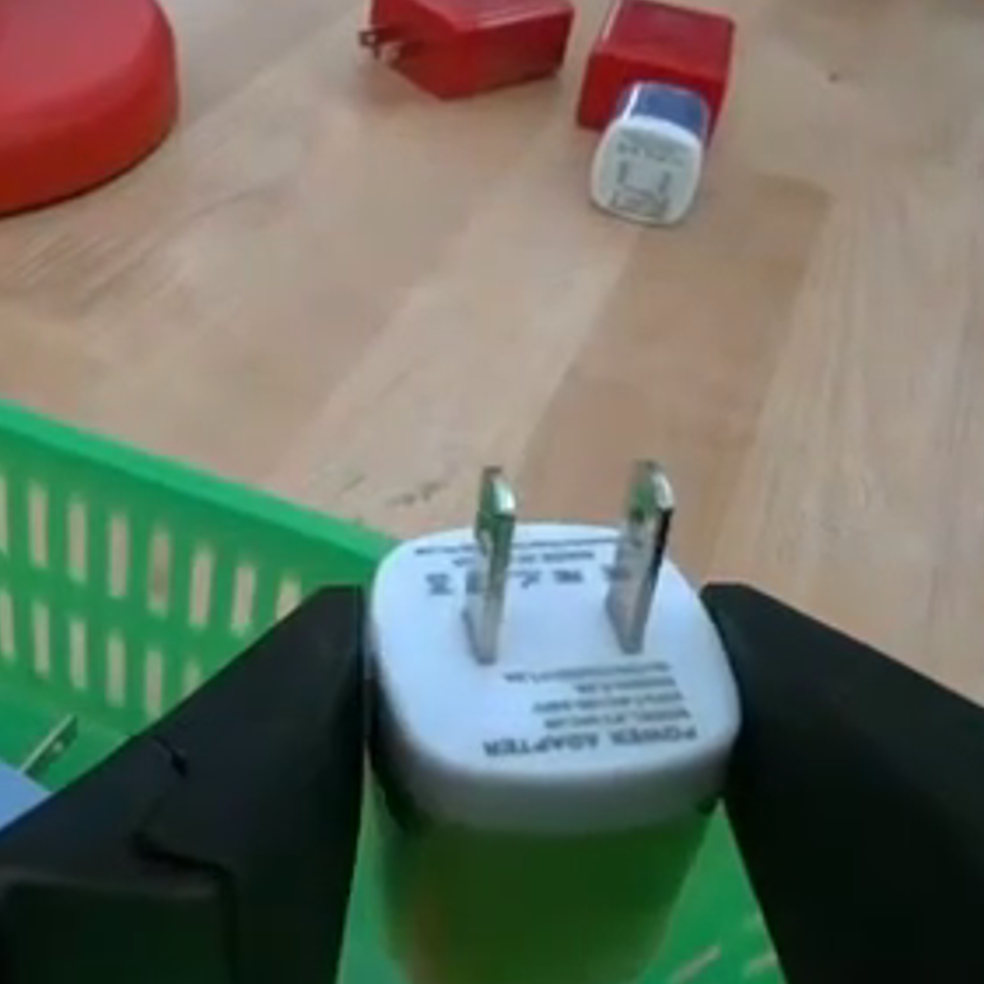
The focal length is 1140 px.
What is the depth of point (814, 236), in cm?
34.3
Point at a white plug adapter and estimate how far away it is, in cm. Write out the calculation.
Pixel: (544, 730)
Edges: (369, 766), (738, 729)
Span in pixels = √((738 - 369)² + (766 - 729)²) = 371 px
Real span ≈ 2.9 cm
Depth = focal length · real span / span in pixels = 1140 · 2.9 / 371 = 8.9 cm
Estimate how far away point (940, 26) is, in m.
0.48
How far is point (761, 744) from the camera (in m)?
0.09
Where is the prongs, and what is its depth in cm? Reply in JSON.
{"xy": [492, 569], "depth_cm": 9.1}
